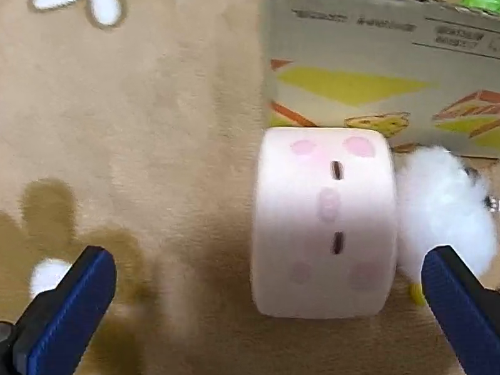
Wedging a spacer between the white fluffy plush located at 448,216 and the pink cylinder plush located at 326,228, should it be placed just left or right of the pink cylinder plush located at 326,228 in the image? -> right
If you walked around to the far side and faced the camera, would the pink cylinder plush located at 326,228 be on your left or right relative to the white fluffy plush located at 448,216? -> right
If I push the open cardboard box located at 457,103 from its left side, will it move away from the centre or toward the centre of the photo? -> away from the centre
